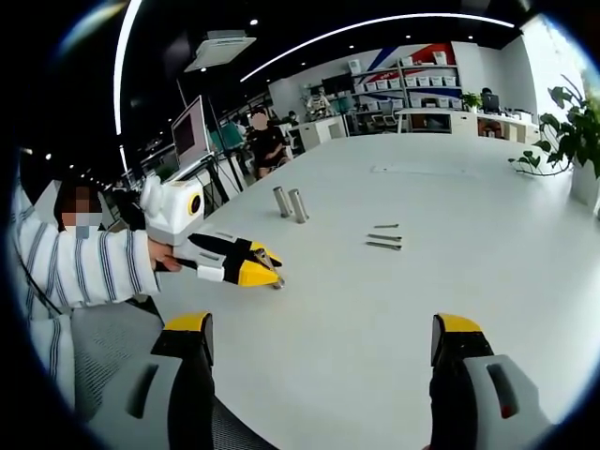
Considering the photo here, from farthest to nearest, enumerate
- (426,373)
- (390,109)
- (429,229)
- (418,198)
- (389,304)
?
(390,109) > (418,198) > (429,229) > (389,304) > (426,373)

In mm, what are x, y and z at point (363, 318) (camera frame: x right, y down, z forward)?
(52, 93, 189)

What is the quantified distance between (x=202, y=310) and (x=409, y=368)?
0.920 feet

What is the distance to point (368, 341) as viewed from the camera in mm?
165

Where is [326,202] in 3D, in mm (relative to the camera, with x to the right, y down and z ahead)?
(30, -60, 430)

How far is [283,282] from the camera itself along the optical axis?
0.860ft

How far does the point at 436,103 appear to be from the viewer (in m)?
3.33

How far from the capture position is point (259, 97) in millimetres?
5099

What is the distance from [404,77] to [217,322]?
553.4cm

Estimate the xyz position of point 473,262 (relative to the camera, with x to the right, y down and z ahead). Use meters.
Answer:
(0.205, 0.043, 0.190)

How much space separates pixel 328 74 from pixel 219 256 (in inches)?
235.71

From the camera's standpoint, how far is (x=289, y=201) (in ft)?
1.60

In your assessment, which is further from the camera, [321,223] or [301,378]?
[321,223]

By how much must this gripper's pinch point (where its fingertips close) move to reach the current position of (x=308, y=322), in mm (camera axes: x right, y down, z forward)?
(-9, 40, 77)

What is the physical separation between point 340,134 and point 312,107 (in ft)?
3.95

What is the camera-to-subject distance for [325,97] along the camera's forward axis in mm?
3948

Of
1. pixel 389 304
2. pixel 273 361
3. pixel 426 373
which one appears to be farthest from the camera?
pixel 389 304

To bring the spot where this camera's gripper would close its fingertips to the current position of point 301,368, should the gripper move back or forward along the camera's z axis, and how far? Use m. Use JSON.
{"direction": "forward", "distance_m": 0.032}

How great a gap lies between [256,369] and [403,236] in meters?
0.26

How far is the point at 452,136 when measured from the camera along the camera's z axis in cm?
70.5

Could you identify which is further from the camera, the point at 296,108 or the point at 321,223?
the point at 296,108

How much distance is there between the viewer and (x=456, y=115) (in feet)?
5.80

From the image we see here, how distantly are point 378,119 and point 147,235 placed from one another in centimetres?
518.7

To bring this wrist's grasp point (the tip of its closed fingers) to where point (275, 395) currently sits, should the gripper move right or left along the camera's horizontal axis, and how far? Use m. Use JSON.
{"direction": "left", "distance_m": 0.040}

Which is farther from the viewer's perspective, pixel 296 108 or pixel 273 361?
pixel 296 108

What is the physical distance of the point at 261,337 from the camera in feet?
0.65

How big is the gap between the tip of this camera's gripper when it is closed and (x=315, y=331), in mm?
80
